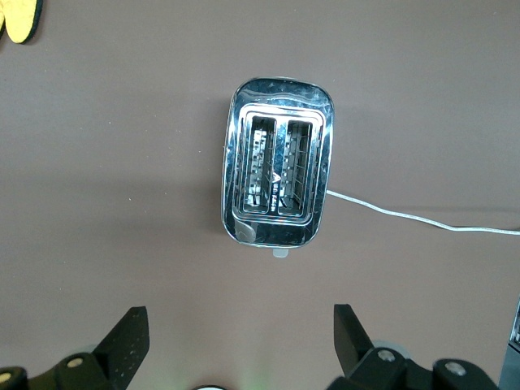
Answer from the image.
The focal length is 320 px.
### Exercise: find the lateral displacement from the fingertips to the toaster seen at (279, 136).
My estimate is 3.8 centimetres to the right.

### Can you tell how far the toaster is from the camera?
Around 45.2 centimetres.

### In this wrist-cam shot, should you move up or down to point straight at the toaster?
Up in the wrist-cam view.

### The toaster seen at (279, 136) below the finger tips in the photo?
No.

